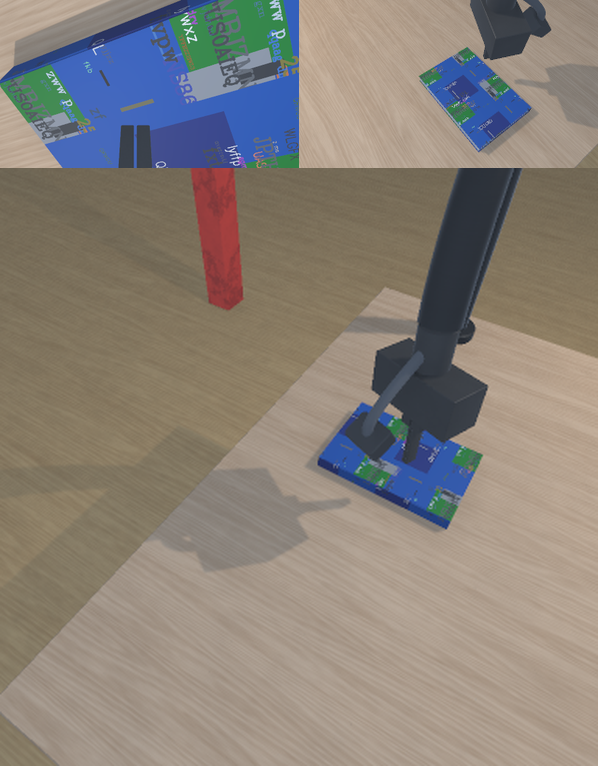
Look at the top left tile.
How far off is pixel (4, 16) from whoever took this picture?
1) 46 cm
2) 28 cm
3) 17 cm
3)

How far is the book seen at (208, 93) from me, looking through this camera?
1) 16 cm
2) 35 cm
1)

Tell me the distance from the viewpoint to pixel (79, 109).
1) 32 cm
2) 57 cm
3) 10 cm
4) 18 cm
4)

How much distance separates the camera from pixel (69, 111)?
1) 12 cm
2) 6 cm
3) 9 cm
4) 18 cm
4)

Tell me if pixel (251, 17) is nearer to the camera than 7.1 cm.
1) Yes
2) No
2)

